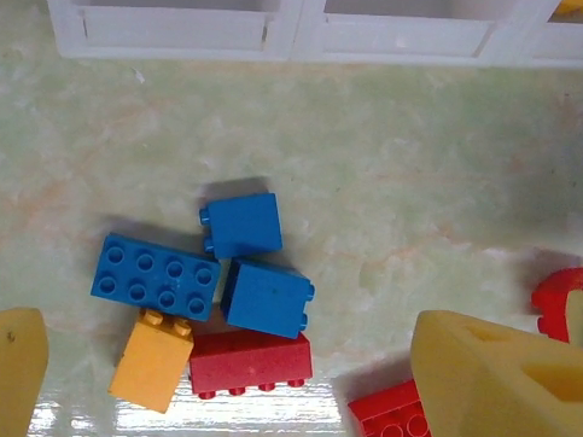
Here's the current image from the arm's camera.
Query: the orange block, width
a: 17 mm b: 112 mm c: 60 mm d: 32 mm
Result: d
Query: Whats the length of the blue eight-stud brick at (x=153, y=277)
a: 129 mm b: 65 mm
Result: b
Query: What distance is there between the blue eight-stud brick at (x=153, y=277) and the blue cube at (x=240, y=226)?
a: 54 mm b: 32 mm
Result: a
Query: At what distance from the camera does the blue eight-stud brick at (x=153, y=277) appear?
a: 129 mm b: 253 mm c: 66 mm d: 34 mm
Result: b
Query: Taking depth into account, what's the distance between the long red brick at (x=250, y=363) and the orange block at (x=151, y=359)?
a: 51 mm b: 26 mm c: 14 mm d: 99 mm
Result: a
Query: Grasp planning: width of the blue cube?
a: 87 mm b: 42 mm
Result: b
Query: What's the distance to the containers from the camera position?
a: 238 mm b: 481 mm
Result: a
